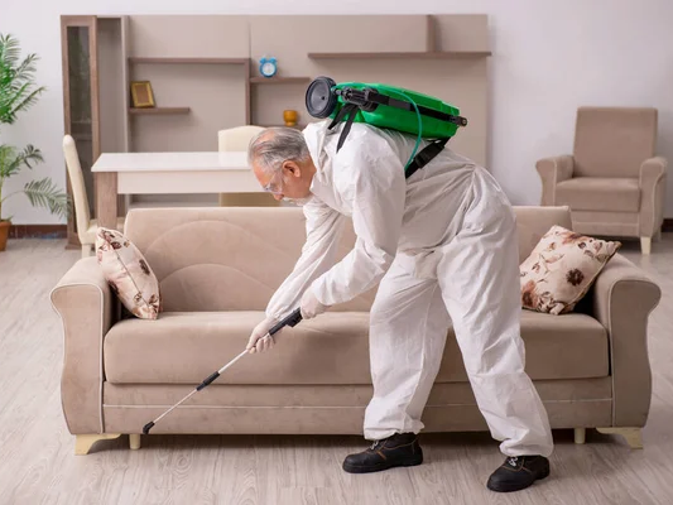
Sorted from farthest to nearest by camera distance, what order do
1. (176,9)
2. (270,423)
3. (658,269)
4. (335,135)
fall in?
(176,9) → (658,269) → (270,423) → (335,135)

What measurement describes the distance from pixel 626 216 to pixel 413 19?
2.07 metres

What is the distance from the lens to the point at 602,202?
718 centimetres

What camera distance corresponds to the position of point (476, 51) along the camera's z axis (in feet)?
25.6

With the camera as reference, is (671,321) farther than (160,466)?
Yes

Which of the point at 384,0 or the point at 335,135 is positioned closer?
the point at 335,135

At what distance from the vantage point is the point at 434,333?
10.8 ft

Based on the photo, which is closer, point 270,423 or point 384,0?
point 270,423

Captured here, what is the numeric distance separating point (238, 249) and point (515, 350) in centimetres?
120

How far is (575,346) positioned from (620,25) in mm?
5130

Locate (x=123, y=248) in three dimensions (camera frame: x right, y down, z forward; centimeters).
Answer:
(-70, -1, 355)

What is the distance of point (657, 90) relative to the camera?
7.98m

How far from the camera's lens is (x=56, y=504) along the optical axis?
306 centimetres

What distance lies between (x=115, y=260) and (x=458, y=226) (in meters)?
1.14

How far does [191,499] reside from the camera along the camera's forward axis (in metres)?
3.10

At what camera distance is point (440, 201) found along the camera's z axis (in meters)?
3.09

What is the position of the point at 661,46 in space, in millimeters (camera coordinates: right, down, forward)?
(2373, -1510, 7938)

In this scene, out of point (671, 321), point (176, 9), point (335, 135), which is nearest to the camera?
point (335, 135)

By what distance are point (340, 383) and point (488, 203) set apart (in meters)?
0.75

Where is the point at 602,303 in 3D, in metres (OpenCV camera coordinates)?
(0.84, 0.16, 3.44)

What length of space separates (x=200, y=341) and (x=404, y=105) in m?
1.01

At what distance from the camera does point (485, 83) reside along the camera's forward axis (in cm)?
783

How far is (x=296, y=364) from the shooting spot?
335 centimetres
